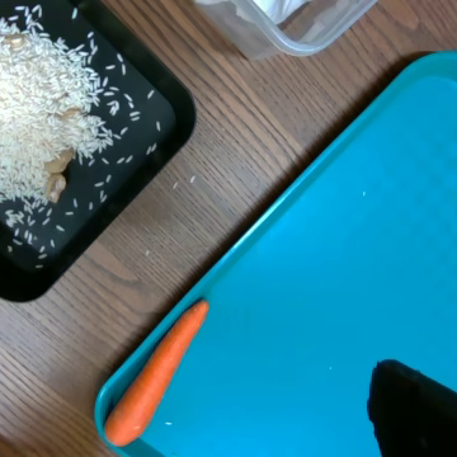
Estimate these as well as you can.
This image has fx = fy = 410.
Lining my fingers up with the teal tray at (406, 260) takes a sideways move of nineteen centimetres right.
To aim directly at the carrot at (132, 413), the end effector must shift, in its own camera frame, down.
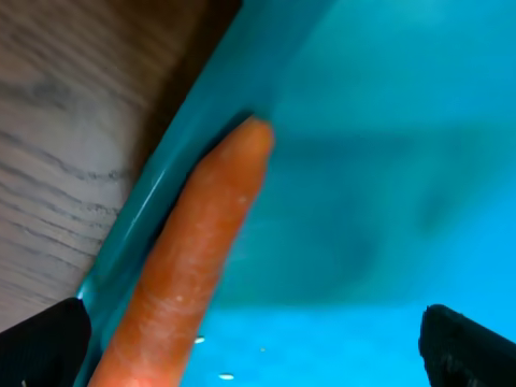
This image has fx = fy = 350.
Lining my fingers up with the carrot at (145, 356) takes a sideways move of three centimetres left.
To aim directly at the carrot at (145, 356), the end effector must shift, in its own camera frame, down.
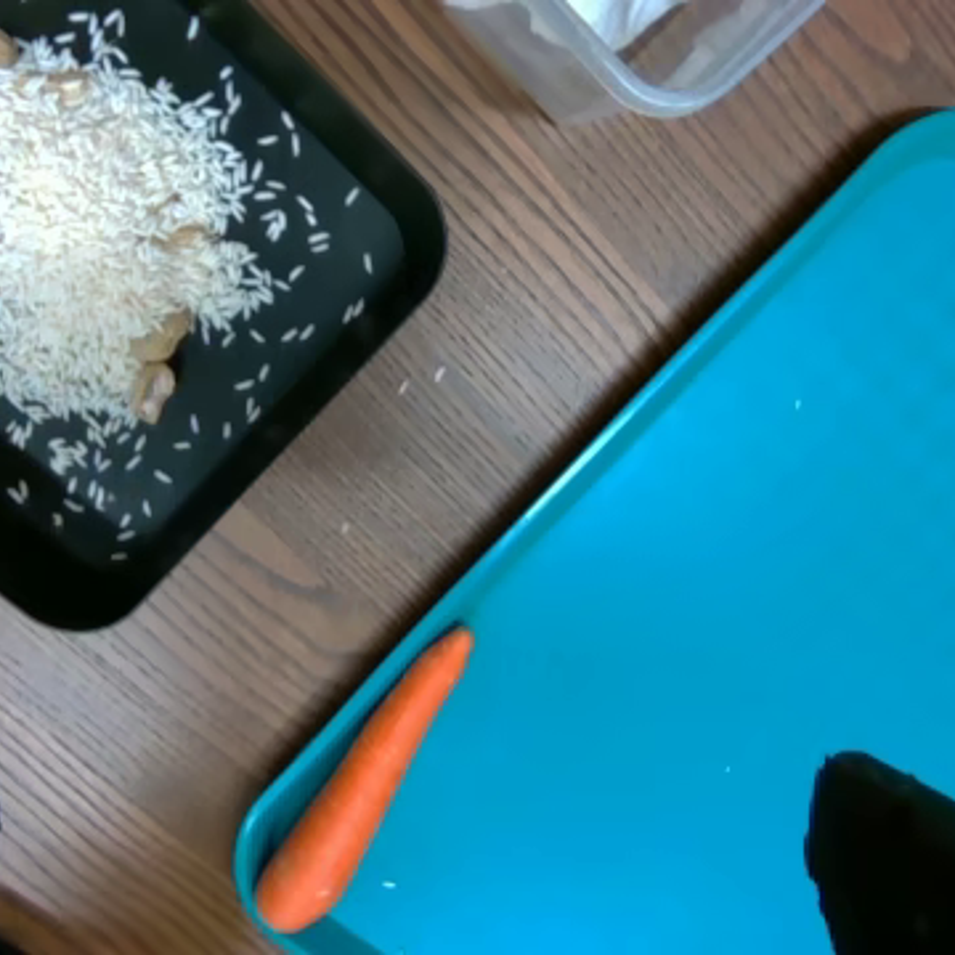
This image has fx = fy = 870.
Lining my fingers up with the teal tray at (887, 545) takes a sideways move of nineteen centimetres right.
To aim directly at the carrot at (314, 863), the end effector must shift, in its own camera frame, down.
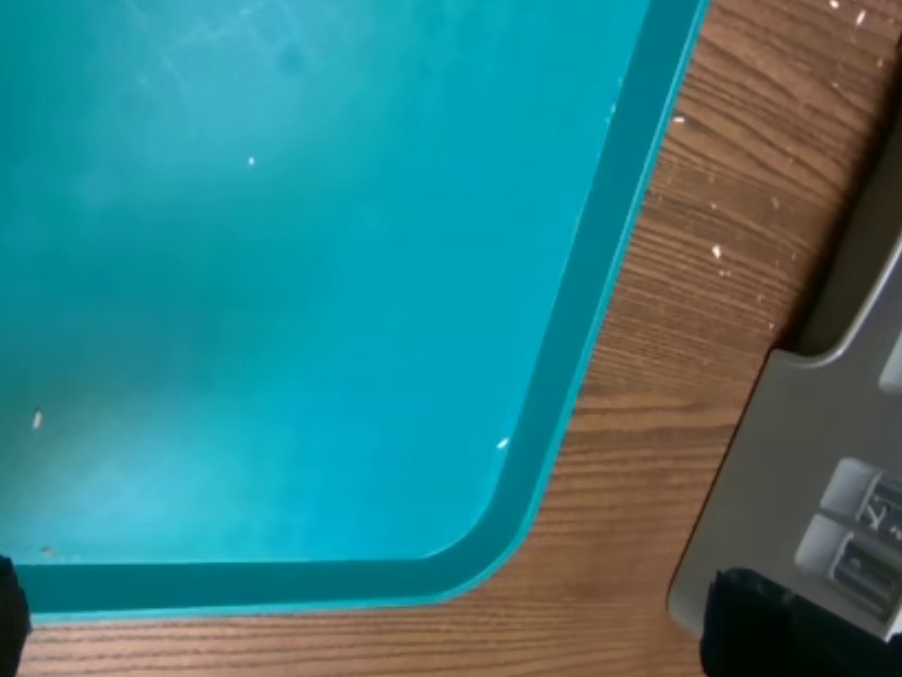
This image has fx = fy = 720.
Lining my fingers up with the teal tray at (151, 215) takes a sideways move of seven centimetres left.
